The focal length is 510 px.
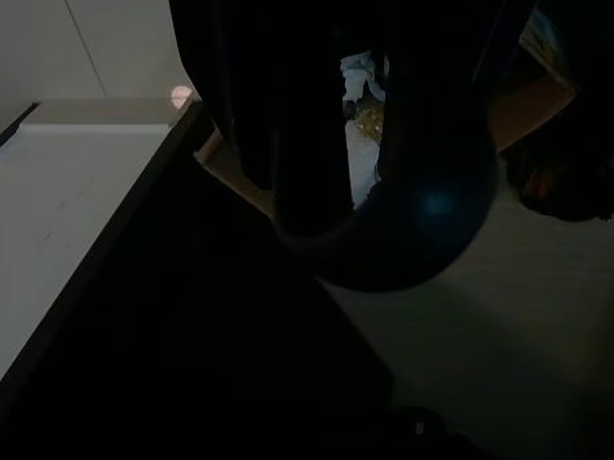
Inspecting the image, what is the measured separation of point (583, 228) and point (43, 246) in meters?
0.783

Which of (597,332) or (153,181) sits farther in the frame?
(597,332)

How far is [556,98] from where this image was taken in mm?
542

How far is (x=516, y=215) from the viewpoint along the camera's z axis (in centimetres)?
81.3

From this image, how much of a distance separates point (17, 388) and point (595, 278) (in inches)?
33.94

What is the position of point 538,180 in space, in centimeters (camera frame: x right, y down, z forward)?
(30.7, -6.6, 68.6)

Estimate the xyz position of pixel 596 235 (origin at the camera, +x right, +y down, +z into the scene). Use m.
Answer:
(0.454, 0.010, 0.809)

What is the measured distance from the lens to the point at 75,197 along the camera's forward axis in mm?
670

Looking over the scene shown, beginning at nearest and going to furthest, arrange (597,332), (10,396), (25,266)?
(10,396), (25,266), (597,332)

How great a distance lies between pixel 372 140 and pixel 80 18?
0.484m

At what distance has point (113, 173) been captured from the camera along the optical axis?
69.9cm

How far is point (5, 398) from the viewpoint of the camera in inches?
17.35

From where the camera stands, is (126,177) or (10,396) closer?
(10,396)

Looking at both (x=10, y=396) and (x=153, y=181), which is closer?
(x=10, y=396)

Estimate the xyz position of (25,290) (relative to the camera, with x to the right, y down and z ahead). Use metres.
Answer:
(-0.317, 0.068, 0.548)

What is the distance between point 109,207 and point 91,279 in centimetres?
13.1

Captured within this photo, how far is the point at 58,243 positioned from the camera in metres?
0.602

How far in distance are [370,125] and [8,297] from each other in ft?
1.530

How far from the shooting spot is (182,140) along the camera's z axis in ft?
2.431

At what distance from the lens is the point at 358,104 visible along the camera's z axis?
2.034 feet

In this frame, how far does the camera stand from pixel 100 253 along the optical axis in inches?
22.56

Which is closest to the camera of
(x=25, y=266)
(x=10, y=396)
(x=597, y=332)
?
(x=10, y=396)

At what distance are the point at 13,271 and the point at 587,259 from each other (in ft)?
2.778
